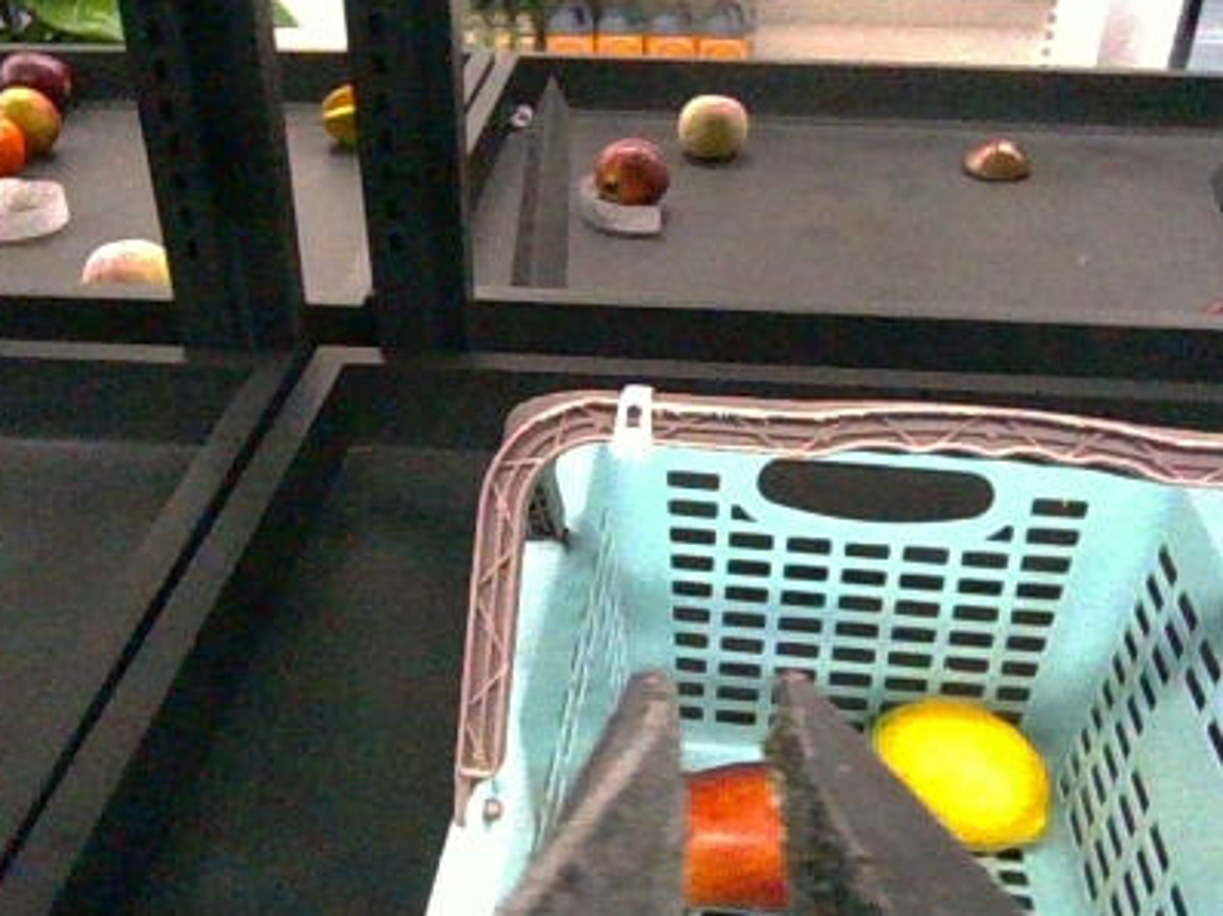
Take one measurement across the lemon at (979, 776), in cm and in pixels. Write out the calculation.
Real size ≈ 8.1 cm
Opposite edges: (906, 704), (1037, 834)
Size in the image = √((1037 − 906)² + (834 − 704)²) = 185 px
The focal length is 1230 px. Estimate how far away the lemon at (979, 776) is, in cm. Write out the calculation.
Distance = focal length × real size ÷ size in the image = 1230 × 8.1 ÷ 185 = 53.9 cm
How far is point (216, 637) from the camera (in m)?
0.667
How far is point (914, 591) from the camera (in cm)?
58.9
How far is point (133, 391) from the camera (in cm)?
90.4
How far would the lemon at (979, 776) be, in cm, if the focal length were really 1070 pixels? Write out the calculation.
Distance = focal length × real size ÷ size in the image = 1070 × 8.1 ÷ 185 = 46.8 cm
